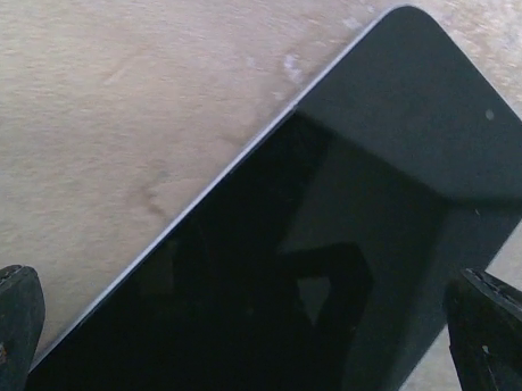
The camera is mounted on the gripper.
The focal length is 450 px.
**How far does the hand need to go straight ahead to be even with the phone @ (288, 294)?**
Something like 1.0 centimeters.

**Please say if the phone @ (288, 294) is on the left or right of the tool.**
The answer is right.

